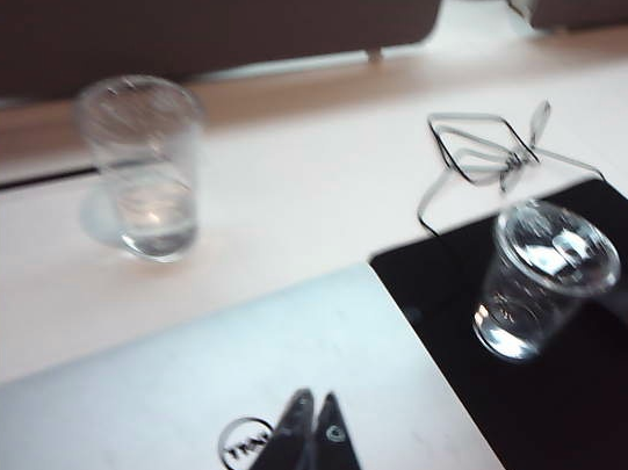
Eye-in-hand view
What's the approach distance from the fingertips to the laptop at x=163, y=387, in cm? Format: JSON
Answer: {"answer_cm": 21.2}
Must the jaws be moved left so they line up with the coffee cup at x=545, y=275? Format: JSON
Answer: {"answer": false}
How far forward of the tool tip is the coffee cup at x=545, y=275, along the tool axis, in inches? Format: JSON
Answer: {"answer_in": 9.9}
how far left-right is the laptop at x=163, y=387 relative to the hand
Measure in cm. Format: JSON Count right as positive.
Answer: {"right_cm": -14.6}
